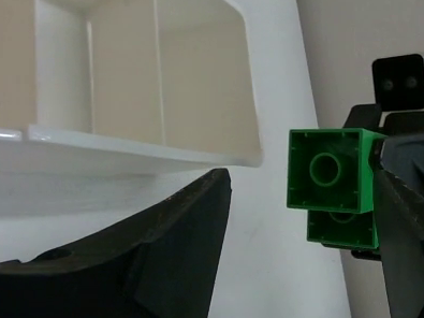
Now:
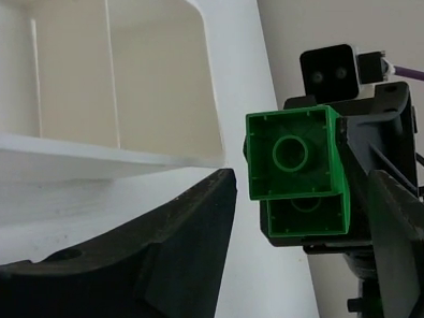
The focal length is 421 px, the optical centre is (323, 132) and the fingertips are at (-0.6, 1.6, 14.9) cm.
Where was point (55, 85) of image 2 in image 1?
[107, 85]
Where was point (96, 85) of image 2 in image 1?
[144, 85]
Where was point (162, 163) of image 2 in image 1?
[203, 161]
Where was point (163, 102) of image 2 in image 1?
[206, 102]
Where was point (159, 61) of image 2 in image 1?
[203, 63]
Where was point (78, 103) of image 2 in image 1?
[128, 102]
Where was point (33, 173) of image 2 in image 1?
[86, 167]
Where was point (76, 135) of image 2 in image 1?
[125, 132]
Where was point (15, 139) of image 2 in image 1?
[71, 135]
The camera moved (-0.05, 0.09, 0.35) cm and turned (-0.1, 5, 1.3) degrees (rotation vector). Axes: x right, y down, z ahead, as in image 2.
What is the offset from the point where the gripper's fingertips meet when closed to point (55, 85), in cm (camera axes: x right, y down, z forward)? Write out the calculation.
In image 1: (107, 85)
Lens distortion: small
Without the rotation = (107, 85) rotated by (0.1, -5, -1.3) degrees = (57, 87)
Parallax in x = 57 - 55 = 2 px, too small to triangulate
Depth by eye: about 27.9 cm
Right of the camera: about -18.0 cm
Down from the camera: about -3.2 cm
Offset = (right, down, depth) - fingertips = (-18.0, -3.2, 27.9) - (-0.6, 1.6, 14.9) = (-17.4, -4.8, 13.0) cm
Would the fingertips close on that exact spot? no
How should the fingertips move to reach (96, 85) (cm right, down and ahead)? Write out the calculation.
In image 1: (144, 85)
Lens distortion: small
Without the rotation = (144, 85) rotated by (0.1, -5, -1.3) degrees = (98, 87)
Parallax in x = 98 - 96 = 2 px, too small to triangulate
Depth by eye: about 26.8 cm
Right of the camera = (x - centre x) * depth / focal length = (96 - 323) * 26.8 / 421 = -14.5 cm
Down from the camera = (y - centre y) * depth / focal length = (85 - 132) * 26.8 / 421 = -3.0 cm
Offset = (right, down, depth) - fingertips = (-14.5, -3.0, 26.8) - (-0.6, 1.6, 14.9) = (-13.9, -4.6, 11.9) cm
Would the fingertips close on that exact spot? no
